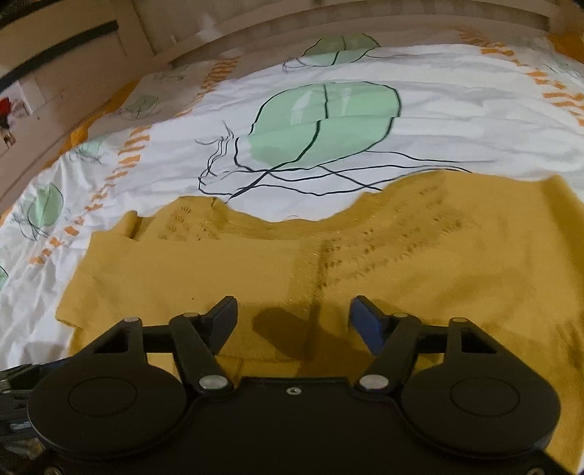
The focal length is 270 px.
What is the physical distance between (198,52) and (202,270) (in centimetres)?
124.7

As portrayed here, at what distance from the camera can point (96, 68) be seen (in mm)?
769

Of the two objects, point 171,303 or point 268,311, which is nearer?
point 268,311

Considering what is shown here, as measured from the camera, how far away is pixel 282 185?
26.9cm

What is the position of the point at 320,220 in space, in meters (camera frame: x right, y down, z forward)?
(0.020, -0.015, 0.217)

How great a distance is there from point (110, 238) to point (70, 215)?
1.129 feet

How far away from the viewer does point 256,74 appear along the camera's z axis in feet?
2.261

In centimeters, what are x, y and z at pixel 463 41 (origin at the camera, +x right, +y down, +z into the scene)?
(48.3, -57.0, 50.7)

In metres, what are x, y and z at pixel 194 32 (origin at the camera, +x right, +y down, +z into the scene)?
(-0.468, -0.963, 0.927)

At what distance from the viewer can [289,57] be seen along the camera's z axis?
723mm

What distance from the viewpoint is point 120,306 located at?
0.693ft

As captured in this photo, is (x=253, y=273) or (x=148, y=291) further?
(x=148, y=291)

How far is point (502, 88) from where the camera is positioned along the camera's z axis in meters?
0.275

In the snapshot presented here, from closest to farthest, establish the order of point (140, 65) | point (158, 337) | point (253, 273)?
point (158, 337) → point (253, 273) → point (140, 65)

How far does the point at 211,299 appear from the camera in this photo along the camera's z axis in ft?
0.613

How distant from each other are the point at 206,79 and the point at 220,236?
84.6cm

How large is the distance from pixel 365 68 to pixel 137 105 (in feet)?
2.430

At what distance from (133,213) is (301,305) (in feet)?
0.870

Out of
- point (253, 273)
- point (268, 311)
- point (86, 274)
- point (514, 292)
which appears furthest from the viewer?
point (86, 274)

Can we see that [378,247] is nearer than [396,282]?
No

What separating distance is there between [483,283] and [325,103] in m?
0.332

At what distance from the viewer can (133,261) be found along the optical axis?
0.251 metres

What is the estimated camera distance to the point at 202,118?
1.546ft
